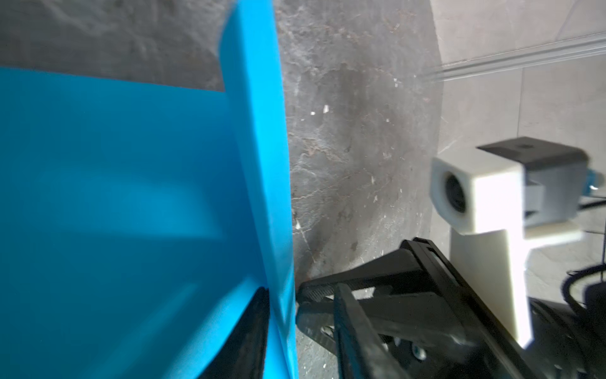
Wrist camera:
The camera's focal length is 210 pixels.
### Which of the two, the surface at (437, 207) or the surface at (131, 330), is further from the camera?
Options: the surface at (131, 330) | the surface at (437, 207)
the surface at (437, 207)

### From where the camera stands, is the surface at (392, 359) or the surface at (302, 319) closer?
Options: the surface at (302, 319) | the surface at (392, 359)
the surface at (392, 359)

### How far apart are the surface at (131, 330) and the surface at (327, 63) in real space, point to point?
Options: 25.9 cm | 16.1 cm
16.1 cm

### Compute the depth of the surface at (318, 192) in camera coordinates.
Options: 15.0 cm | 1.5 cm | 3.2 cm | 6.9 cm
15.0 cm

